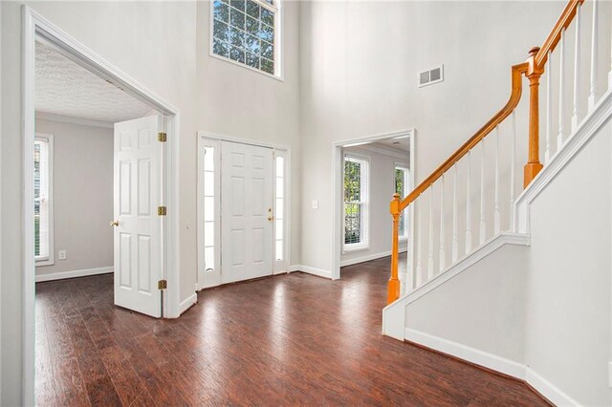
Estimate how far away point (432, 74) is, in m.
3.773
